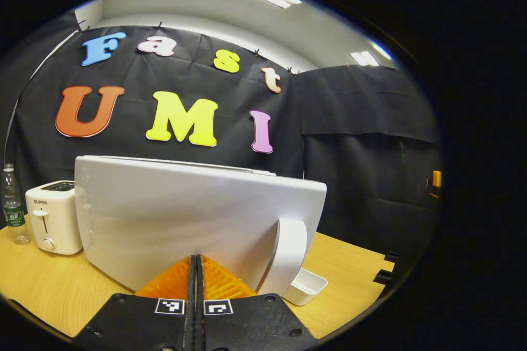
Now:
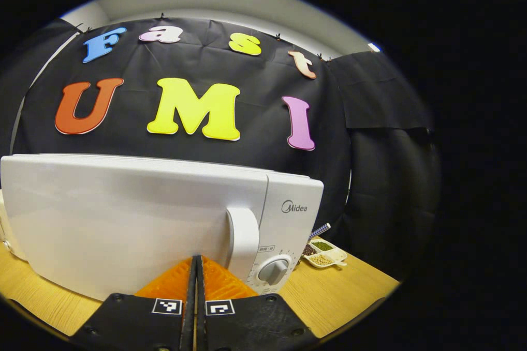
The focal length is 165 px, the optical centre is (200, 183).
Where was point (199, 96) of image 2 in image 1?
[186, 110]
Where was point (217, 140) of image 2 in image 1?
[200, 146]
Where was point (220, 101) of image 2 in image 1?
[202, 114]
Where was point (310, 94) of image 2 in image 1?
[273, 107]
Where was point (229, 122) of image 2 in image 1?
[209, 132]
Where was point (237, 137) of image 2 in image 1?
[214, 143]
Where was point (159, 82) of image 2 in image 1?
[155, 95]
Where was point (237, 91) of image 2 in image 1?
[215, 106]
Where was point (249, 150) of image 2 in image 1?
[223, 154]
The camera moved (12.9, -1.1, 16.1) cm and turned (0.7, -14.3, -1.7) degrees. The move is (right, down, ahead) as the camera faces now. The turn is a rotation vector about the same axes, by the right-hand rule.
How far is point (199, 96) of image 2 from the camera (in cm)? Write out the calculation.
Same point in image 1: (186, 110)
Lens distortion: too large to triangulate
Estimated depth ≈ 55.0 cm
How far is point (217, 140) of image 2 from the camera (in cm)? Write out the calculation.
Same point in image 1: (200, 146)
Lens distortion: too large to triangulate
Estimated depth ≈ 56.3 cm
